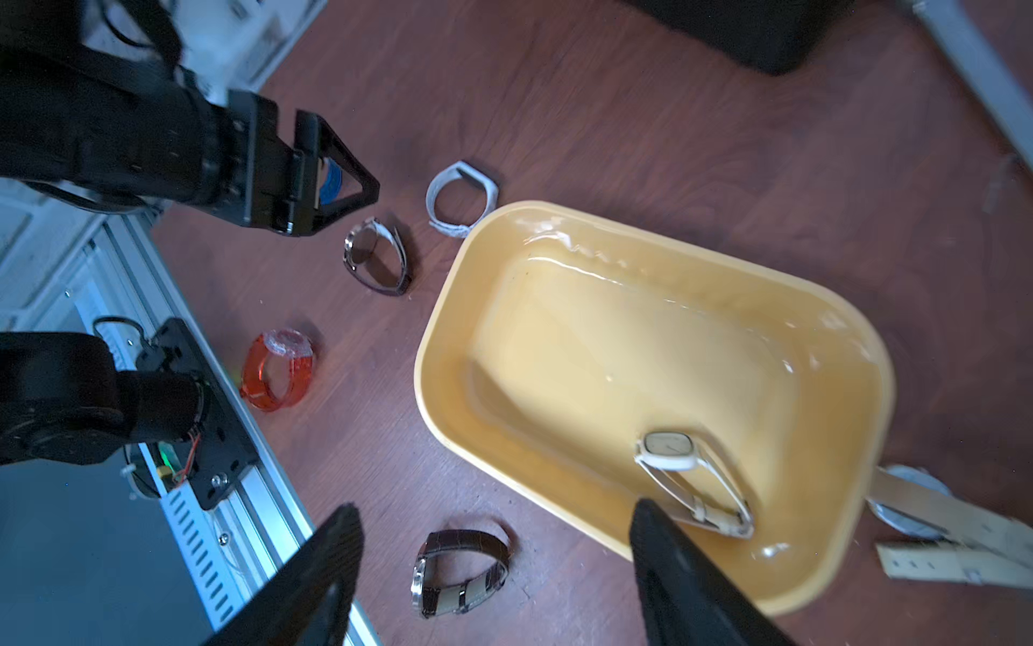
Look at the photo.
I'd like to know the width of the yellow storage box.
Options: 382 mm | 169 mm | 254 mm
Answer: 169 mm
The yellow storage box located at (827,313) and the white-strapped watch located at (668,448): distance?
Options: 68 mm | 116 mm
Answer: 116 mm
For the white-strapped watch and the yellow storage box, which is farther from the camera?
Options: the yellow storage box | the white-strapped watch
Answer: the white-strapped watch
